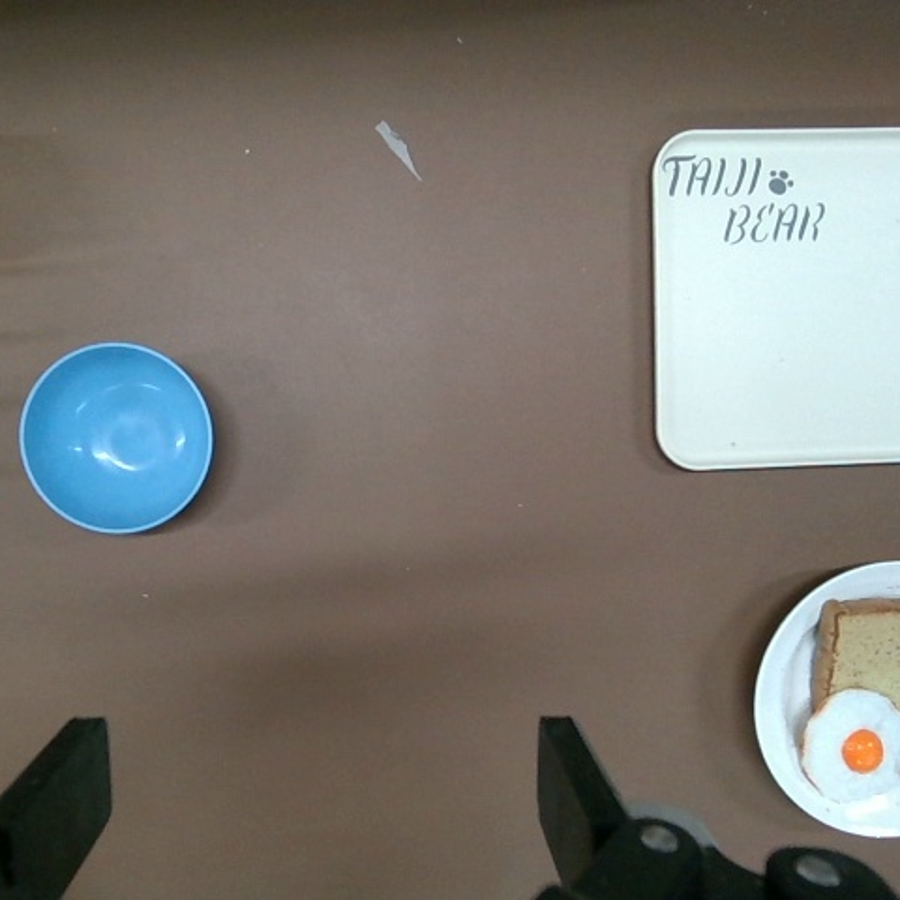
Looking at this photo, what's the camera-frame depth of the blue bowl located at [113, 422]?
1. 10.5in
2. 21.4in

2

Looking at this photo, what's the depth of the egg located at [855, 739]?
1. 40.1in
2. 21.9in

2

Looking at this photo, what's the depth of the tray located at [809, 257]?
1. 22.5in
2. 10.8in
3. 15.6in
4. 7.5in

1

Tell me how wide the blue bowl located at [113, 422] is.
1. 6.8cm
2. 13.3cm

2

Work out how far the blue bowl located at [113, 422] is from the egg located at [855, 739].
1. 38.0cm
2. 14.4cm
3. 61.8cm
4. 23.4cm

3

